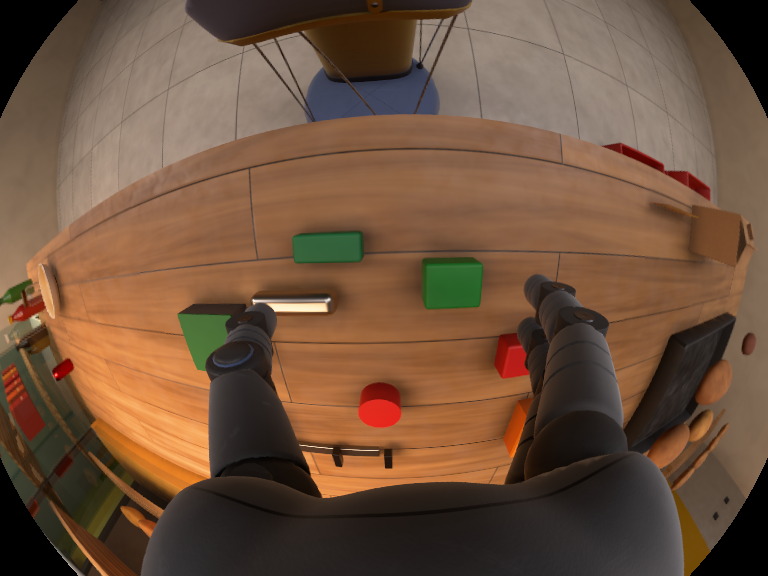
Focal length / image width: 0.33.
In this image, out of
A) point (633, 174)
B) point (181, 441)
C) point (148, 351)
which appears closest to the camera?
point (633, 174)

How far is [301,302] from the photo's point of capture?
0.850ft

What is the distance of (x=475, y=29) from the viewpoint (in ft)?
2.443

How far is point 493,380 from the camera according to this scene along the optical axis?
12.61 inches

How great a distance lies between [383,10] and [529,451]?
1.368 feet

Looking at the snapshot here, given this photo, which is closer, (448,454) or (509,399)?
(509,399)

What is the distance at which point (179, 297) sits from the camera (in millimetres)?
294

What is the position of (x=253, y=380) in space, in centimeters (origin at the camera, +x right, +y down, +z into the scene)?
(-4.5, 3.2, 7.5)

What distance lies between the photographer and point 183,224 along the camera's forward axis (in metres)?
0.260

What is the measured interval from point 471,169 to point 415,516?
27.8cm

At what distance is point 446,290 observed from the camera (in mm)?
244

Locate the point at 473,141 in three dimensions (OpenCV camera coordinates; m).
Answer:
(0.095, -0.156, 0.226)

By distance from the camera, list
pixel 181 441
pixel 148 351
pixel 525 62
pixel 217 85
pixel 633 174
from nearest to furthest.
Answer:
pixel 633 174 < pixel 148 351 < pixel 181 441 < pixel 525 62 < pixel 217 85

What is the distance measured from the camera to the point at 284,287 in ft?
0.931

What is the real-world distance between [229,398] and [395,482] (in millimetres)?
511

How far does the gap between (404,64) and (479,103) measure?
467mm

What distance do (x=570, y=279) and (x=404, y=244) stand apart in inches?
8.92

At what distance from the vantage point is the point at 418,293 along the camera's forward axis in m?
0.282

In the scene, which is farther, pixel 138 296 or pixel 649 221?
pixel 138 296

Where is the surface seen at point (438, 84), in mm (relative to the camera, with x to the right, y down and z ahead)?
(250, -935, 880)

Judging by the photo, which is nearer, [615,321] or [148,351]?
[615,321]

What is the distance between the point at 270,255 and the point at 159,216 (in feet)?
0.678

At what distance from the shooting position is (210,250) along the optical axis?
27.1 centimetres
